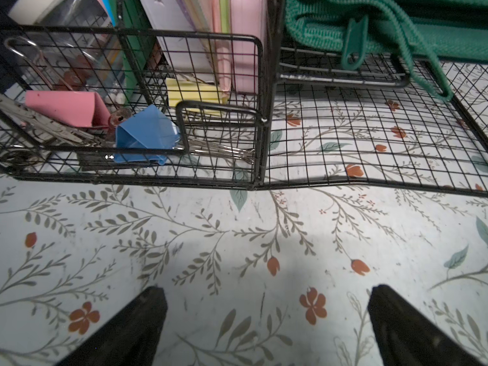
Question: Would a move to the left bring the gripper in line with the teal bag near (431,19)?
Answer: No

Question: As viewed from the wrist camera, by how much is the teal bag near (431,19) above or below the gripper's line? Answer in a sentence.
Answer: To bring the jaws onto the teal bag near (431,19) vertically in the wrist view, the gripper should travel 10.2 centimeters up.

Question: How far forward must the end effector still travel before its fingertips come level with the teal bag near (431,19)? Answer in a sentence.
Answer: The forward offset of the teal bag near (431,19) from the gripper's fingertips along the gripper's pointing direction is 5.8 centimeters.

